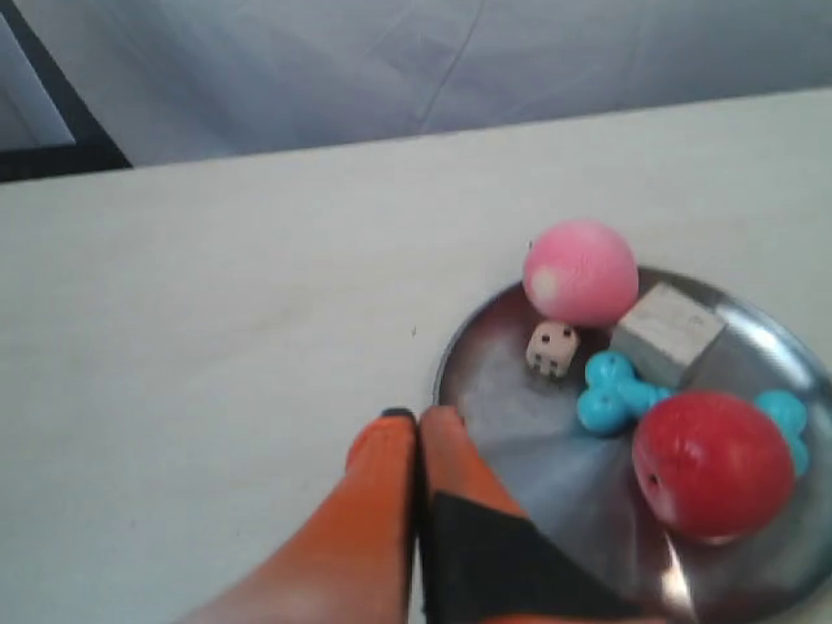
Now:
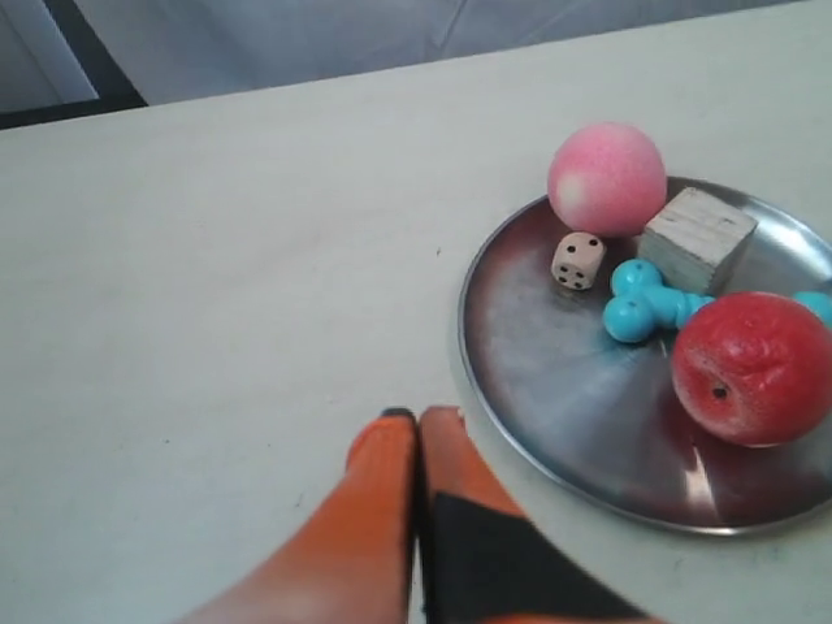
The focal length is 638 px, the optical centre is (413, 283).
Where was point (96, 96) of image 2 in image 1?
[73, 141]
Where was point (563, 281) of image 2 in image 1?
[538, 368]
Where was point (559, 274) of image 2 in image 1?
[534, 362]
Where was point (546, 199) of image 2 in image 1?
[522, 287]
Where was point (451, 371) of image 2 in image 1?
hidden
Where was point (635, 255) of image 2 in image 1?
[608, 346]
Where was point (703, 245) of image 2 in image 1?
[674, 343]
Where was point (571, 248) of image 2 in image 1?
[545, 338]
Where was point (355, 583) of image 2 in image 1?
on the gripper
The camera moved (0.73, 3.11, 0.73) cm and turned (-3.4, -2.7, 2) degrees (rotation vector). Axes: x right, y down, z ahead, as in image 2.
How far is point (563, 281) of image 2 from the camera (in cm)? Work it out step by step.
In image 1: (538, 368)
Lens distortion: small
Corrected for the turn = (538, 368) rotated by (3.4, 2.7, -2) degrees = (571, 325)
Disparity in y = 325 - 281 = 44 px
Pixels from centre = 325 - 283 = 42 px
Depth = (focal length * move down - pixels from centre * move ahead) / disparity = (638 * 3.11 - 42 * 0.73) / 44 = (1984.18 - 30.66) / 44 = 1953.52 / 44 = 44.4 cm
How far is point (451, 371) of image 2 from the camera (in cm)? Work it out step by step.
In image 1: hidden, so can't triangulate
Depth ~ 41.1 cm
